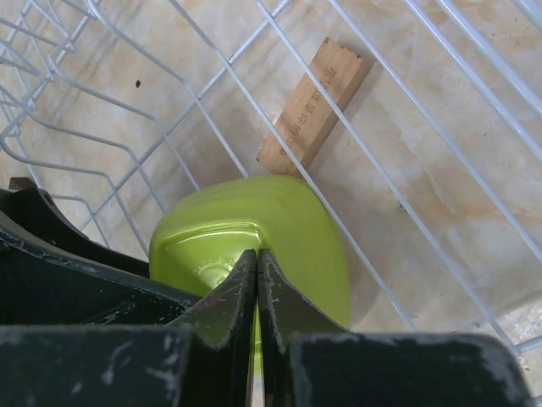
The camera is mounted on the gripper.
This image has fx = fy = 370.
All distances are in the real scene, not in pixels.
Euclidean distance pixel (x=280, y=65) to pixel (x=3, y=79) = 29.7 cm
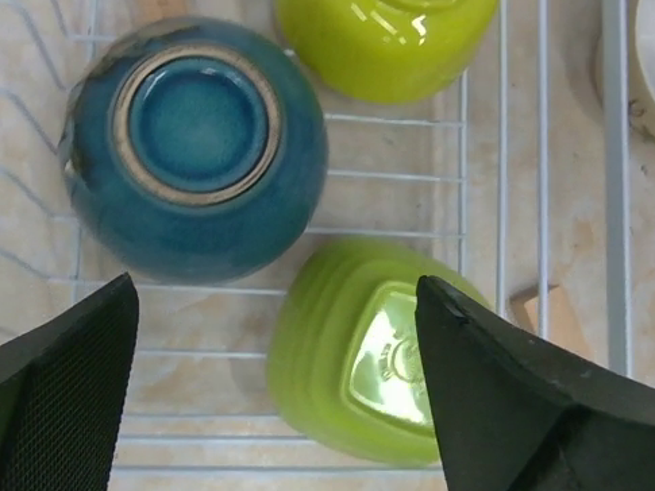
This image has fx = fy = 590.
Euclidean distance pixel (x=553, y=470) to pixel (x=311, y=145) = 17.2 cm
